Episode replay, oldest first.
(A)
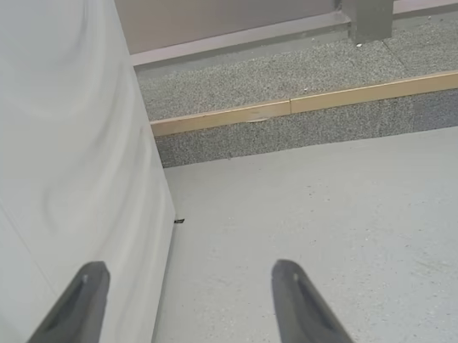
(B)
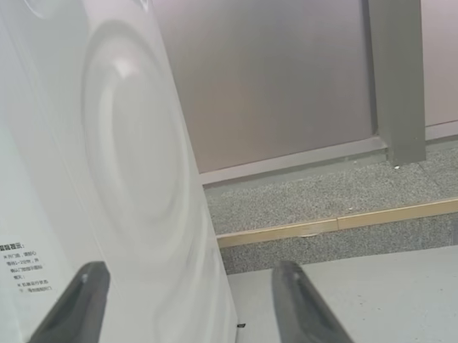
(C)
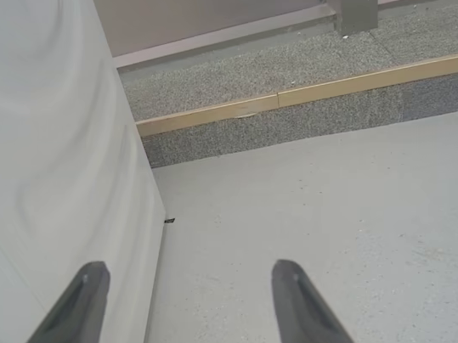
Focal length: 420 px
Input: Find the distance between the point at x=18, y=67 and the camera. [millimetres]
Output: About 355 millimetres.
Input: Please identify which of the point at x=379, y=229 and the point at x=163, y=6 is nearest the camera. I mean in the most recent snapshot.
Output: The point at x=379, y=229.
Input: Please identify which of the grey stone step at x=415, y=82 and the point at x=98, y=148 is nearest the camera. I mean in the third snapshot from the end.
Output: The point at x=98, y=148.
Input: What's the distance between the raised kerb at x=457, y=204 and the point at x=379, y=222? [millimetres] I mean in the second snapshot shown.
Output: About 163 millimetres.
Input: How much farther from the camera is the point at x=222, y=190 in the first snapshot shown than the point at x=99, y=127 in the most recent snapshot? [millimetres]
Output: 344 millimetres.
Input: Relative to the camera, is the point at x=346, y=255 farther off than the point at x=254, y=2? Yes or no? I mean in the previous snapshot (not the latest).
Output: No.
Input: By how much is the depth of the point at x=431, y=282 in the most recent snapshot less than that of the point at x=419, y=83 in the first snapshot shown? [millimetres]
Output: 309 millimetres.
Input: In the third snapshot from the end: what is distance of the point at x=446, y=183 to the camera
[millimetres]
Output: About 764 millimetres.
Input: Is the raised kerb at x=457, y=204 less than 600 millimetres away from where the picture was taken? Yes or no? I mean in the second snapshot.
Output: No.
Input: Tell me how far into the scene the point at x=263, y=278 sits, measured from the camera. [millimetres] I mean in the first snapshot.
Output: About 640 millimetres.
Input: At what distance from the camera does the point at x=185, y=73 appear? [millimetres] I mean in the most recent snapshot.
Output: About 1068 millimetres.
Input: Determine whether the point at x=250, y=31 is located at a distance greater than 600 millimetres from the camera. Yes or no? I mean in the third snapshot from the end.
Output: Yes.
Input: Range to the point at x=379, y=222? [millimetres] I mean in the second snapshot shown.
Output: About 986 millimetres.
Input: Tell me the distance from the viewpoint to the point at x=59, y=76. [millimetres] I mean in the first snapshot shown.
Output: About 394 millimetres.
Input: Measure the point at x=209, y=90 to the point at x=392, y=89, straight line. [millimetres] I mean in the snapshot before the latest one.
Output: About 509 millimetres.
